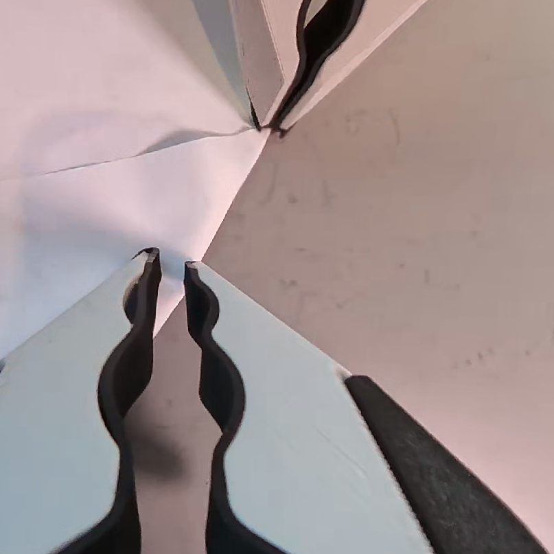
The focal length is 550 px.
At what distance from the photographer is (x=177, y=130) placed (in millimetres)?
159

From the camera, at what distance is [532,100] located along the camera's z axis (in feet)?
0.722

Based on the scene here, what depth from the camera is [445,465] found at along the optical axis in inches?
3.28

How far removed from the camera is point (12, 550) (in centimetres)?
5.9

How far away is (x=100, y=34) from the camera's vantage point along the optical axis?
15.2cm

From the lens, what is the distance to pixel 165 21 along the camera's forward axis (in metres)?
0.161

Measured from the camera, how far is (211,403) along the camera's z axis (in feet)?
0.348
